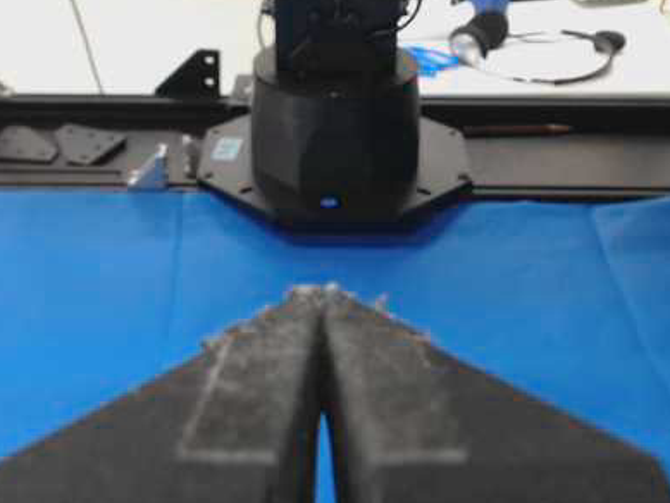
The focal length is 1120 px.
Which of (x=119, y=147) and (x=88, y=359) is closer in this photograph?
(x=88, y=359)

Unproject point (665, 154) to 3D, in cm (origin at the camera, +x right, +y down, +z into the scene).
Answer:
(24.8, -7.3, 84.8)

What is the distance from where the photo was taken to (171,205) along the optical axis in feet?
2.559

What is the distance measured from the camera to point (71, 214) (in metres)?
0.764

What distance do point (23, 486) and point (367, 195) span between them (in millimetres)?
657

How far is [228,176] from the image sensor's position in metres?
0.769

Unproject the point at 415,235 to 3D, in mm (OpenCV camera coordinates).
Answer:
(53, -11, 740)

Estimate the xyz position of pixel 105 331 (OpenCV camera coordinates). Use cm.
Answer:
(-13.2, 4.6, 64.3)

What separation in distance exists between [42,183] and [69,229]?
85 mm

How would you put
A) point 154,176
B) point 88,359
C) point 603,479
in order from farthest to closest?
point 154,176 → point 88,359 → point 603,479

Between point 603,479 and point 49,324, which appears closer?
point 603,479

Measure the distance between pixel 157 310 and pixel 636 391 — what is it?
10.88 inches

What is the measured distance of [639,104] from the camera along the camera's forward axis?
0.878 metres

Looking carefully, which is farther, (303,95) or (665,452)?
(303,95)

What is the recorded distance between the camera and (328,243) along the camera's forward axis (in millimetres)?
728

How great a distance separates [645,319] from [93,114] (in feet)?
1.519

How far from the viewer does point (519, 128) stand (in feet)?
2.863

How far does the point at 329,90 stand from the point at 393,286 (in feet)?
0.421

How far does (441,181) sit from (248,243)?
0.139m

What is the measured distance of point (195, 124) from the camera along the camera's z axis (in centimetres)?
89.1

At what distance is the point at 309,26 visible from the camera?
0.680 metres

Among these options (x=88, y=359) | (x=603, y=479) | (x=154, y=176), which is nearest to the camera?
(x=603, y=479)

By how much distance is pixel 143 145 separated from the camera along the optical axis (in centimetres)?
86.7
